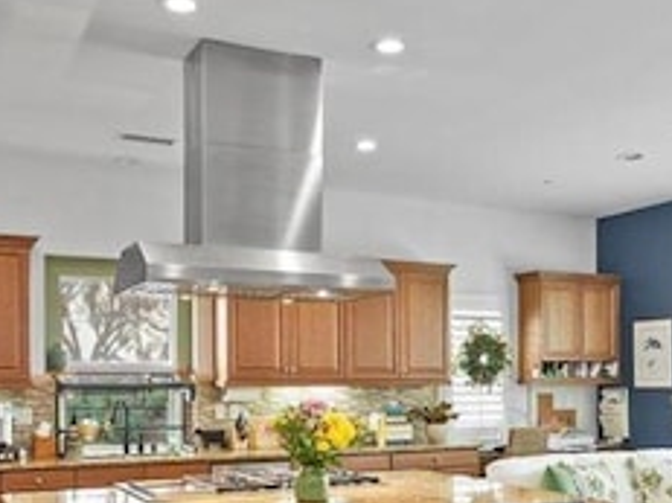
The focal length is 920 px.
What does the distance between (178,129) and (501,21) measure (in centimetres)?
235

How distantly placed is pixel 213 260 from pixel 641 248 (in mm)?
5325

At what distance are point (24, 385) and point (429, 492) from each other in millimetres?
3251

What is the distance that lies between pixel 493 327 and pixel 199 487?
4408 millimetres

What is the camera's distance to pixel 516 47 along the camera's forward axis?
14.8 ft

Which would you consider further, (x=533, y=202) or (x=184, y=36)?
(x=533, y=202)

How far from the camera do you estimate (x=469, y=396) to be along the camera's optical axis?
26.1 feet

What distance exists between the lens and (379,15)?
4102 millimetres

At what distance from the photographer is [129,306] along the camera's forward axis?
668 centimetres

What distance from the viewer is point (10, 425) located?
6019mm

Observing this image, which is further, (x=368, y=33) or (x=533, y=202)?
(x=533, y=202)

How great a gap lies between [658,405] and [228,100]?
5.17m

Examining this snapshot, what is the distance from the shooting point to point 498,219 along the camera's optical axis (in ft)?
27.4

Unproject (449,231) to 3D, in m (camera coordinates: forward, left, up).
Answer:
(8.10, -0.98, 0.14)

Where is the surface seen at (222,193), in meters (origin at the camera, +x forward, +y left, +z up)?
(4.31, 0.52, 0.25)

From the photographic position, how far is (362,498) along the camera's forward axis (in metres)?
3.89

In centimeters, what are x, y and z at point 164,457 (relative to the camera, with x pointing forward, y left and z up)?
(597, 114, -138)

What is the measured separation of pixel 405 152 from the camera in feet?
21.1

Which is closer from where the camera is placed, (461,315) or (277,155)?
(277,155)

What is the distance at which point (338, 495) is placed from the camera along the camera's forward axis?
4006 mm

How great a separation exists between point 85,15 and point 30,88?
1.12 metres
